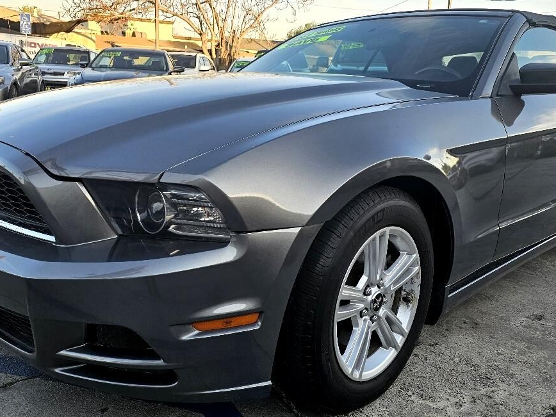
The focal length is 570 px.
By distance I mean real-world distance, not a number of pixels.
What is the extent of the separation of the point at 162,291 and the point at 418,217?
3.31 feet

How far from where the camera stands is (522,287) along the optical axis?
337cm

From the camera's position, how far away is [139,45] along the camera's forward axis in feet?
105

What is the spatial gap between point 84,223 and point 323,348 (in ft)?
2.67

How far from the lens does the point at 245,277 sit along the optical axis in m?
1.57

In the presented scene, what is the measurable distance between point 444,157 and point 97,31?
3513 cm

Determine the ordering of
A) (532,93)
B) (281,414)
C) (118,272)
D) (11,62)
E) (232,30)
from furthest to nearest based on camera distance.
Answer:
(232,30) > (11,62) > (532,93) > (281,414) > (118,272)

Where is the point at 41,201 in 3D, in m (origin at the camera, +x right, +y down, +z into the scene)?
(-0.67, -0.02, 1.61)

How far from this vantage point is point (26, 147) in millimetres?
1740

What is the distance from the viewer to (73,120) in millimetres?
1886

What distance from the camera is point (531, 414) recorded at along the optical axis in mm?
2076

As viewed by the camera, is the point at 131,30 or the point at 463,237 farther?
the point at 131,30

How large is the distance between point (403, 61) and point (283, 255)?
5.22ft

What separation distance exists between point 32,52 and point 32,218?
82.6ft

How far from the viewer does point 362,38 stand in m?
3.13

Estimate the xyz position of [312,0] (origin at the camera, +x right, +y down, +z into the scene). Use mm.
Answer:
(2099, -12799, 34864)

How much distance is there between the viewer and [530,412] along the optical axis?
2.09 m

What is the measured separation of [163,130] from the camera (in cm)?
174

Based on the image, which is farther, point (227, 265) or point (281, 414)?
point (281, 414)

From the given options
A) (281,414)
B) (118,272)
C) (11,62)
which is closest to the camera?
(118,272)

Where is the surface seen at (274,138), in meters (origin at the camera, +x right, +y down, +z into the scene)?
(-0.01, -0.21, 1.69)

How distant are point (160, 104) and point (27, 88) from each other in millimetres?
8791

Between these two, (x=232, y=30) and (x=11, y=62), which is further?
(x=232, y=30)
